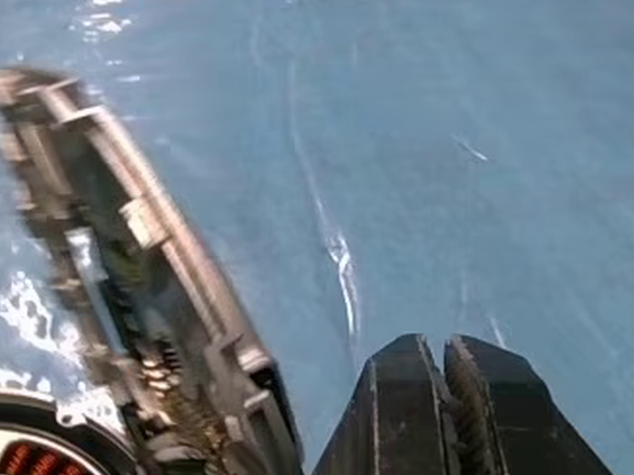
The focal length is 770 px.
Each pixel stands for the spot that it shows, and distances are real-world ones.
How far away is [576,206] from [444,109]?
68 millimetres

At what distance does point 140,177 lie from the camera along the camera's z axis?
0.338 feet

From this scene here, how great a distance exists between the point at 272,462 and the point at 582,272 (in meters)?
0.169

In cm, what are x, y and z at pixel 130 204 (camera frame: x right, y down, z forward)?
(-2.4, -0.4, 10.2)

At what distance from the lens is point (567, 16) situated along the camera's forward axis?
35.6cm

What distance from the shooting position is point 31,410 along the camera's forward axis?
0.166 m

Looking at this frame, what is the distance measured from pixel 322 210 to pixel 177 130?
67 millimetres

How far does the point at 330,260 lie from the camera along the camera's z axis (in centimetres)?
24.1

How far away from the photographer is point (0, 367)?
20.7 cm

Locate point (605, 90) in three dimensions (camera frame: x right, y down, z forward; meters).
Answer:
(0.120, -0.061, 0.316)

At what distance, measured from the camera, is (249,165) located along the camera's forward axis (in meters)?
0.272

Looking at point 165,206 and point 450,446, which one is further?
point 165,206

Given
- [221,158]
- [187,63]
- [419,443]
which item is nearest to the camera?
[419,443]

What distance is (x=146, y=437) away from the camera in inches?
5.39

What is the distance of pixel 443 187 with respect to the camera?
0.877 feet

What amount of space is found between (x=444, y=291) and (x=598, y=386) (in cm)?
5.3

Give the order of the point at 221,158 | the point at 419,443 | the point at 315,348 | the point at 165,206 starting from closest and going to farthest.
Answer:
the point at 419,443, the point at 165,206, the point at 315,348, the point at 221,158

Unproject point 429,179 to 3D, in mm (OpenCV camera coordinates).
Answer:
(40, -20, 271)

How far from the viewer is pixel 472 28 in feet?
1.133

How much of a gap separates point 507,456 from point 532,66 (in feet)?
0.930

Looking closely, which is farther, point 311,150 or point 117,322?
point 311,150

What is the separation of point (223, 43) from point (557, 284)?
17.5cm

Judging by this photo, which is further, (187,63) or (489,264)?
(187,63)
